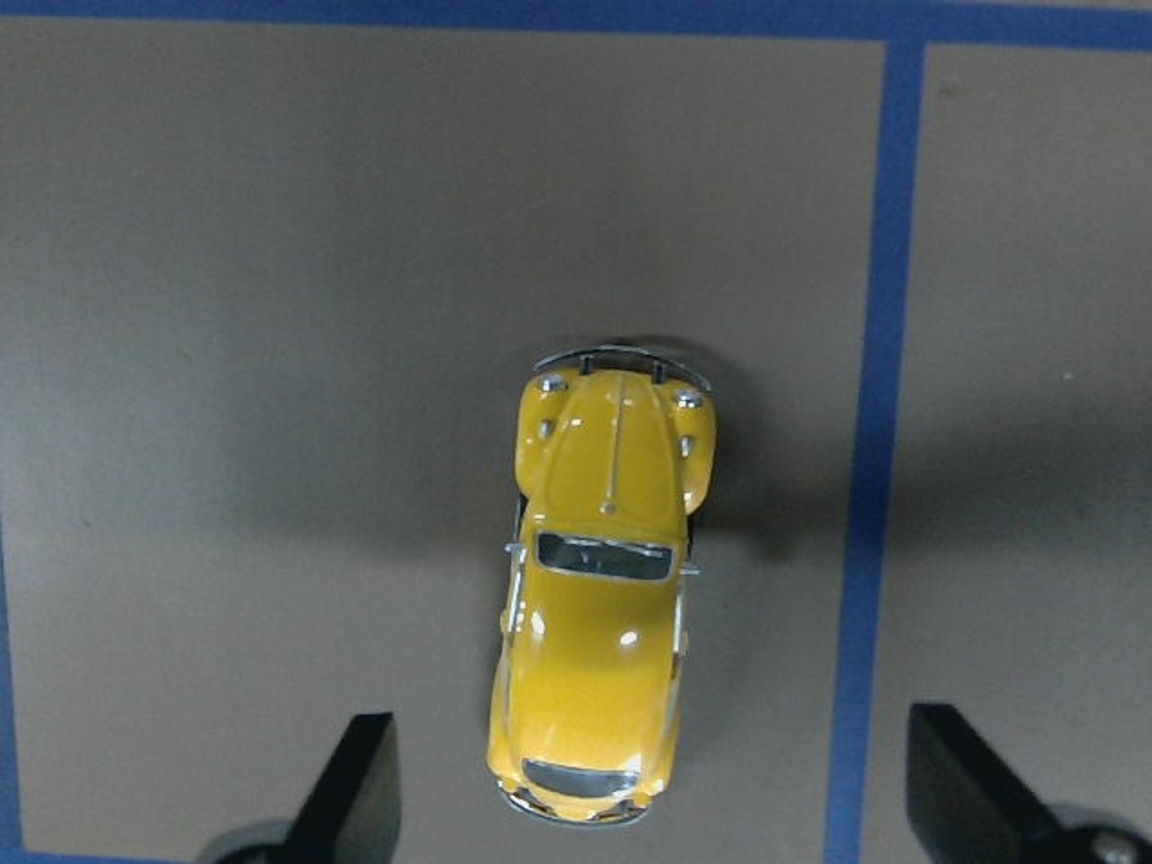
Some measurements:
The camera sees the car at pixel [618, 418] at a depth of 0.193 m.
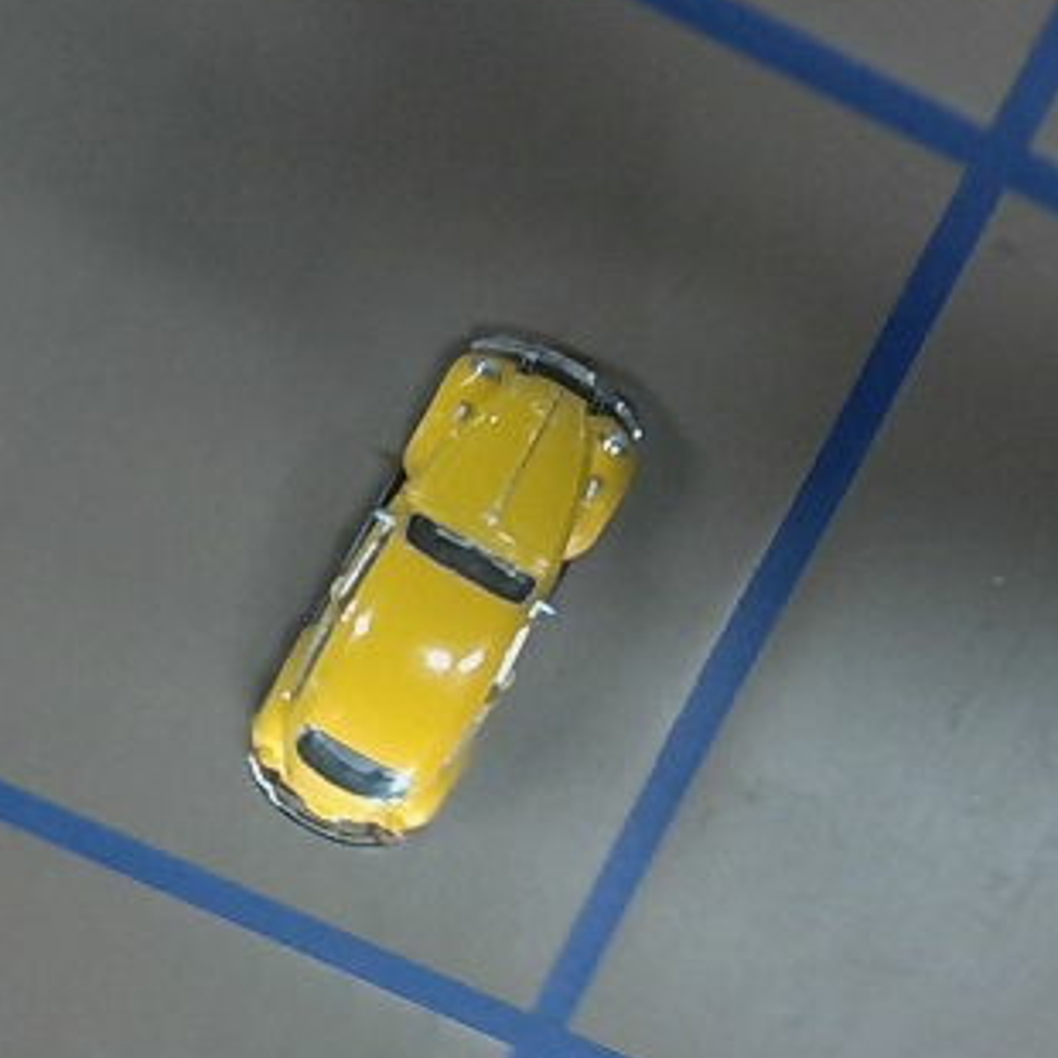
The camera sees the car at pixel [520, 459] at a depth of 0.343 m.
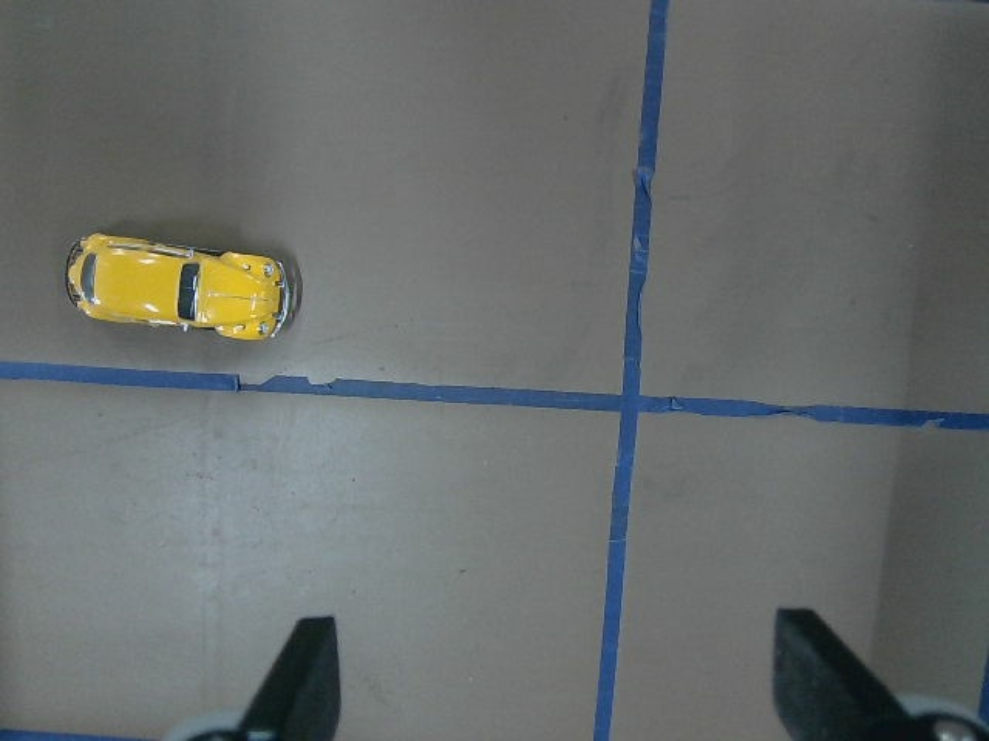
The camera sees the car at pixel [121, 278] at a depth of 0.380 m.
